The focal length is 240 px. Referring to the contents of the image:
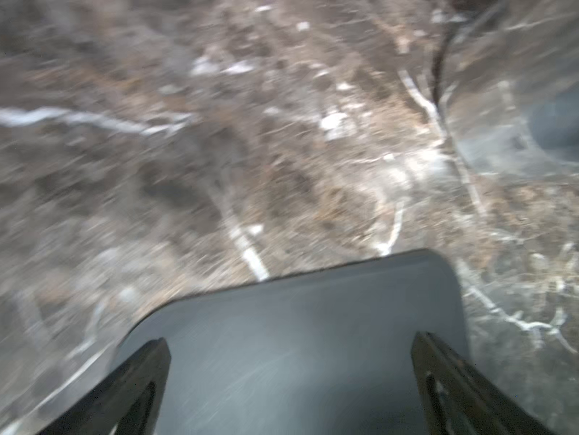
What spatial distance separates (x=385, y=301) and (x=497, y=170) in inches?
6.56

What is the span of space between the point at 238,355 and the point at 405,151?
22.4 cm

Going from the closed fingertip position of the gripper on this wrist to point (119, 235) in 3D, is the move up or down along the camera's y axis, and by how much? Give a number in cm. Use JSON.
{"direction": "up", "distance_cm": 3.7}

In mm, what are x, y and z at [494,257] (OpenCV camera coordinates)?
(216, 39, 261)

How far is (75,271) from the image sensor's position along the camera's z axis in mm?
162

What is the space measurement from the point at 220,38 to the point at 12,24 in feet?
0.44

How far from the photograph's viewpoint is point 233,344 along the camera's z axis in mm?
187

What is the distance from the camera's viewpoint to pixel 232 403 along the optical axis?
0.19 meters

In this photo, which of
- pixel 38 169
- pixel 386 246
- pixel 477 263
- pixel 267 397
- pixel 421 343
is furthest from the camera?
pixel 477 263

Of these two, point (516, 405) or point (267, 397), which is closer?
point (516, 405)

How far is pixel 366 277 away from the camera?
21.9 cm

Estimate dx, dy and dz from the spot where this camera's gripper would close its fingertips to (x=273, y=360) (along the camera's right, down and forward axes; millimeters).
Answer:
(-12, 57, 98)

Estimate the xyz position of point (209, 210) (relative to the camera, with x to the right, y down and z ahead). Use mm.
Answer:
(-62, -5, 186)

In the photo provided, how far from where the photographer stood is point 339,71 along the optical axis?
8.65 inches

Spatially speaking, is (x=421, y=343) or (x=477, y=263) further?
(x=477, y=263)

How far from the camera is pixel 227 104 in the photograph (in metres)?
0.19

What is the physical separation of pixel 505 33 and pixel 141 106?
0.947 feet

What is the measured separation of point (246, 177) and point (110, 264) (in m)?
0.11

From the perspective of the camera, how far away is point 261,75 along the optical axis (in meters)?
0.20

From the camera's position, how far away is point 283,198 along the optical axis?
20.2cm

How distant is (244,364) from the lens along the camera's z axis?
189 mm

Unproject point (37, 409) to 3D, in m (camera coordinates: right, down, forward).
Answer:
(-0.162, 0.115, 0.155)

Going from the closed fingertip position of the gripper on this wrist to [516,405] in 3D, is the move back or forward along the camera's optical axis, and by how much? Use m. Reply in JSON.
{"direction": "back", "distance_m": 0.033}

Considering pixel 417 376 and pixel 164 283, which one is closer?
pixel 417 376

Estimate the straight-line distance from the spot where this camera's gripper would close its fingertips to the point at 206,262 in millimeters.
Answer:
109

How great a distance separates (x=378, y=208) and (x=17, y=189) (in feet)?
0.88

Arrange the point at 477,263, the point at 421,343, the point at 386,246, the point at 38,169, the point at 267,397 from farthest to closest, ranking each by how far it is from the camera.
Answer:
the point at 477,263
the point at 386,246
the point at 267,397
the point at 38,169
the point at 421,343
